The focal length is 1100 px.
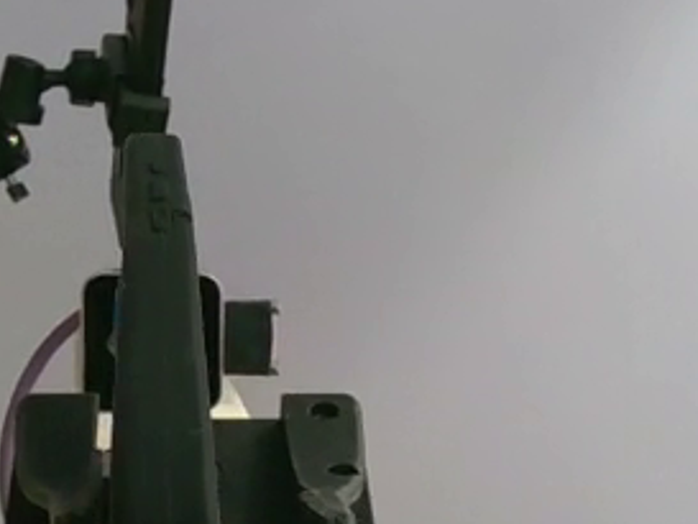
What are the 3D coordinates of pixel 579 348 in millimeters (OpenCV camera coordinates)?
(173, 68, 853)

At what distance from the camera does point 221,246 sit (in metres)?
0.91

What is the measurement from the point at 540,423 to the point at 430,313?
120mm

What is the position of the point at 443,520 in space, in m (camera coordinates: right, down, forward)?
(0.072, 0.200, 0.841)

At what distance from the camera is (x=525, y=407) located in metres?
0.85

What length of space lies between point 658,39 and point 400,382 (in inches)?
12.93

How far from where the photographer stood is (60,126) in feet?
3.10

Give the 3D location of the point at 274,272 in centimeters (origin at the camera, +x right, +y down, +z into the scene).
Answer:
(-6.2, 1.0, 89.5)

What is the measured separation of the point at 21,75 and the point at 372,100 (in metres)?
0.43

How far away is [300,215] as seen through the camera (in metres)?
0.90

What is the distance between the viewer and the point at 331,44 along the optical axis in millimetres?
926

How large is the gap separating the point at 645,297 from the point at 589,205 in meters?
0.08

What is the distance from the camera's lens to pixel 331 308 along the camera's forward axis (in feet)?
2.90

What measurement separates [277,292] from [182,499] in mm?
773

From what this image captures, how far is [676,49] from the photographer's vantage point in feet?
2.91

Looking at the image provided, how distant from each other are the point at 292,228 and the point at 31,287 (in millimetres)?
228

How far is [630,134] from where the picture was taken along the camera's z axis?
0.88m

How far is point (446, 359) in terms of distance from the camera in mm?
864
